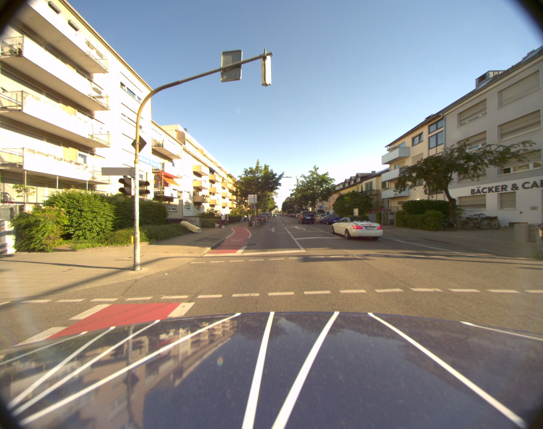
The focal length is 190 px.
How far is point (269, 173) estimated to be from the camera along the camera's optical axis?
91.3 ft

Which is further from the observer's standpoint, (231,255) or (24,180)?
(24,180)

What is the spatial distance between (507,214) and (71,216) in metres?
29.5

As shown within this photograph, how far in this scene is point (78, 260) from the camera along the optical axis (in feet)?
24.6

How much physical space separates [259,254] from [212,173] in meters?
40.3

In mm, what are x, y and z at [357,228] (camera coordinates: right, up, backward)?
(4467, -625, -10000)

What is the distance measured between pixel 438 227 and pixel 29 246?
2331cm

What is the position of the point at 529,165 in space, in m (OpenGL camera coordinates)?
(19.04, 3.75, -14.11)

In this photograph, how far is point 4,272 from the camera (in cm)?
611

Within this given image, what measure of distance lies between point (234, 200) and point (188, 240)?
184 ft

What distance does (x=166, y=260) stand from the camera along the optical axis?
7.59 meters

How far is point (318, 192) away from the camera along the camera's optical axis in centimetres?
3704

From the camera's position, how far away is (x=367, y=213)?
26.0m

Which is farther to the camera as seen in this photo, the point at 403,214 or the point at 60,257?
the point at 403,214

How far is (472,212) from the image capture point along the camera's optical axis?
18.0 meters

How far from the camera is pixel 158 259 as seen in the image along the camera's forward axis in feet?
25.5

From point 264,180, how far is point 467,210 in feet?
74.1

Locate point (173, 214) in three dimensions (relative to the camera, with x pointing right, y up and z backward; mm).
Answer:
(-13910, 303, -26683)

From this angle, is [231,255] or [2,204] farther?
[2,204]

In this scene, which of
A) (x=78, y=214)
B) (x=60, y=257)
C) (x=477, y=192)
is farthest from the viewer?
(x=477, y=192)

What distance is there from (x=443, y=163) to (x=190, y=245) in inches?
649

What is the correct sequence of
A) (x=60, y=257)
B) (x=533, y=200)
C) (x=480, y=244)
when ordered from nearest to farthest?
1. (x=60, y=257)
2. (x=480, y=244)
3. (x=533, y=200)

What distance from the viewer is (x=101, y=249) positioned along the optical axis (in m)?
9.09
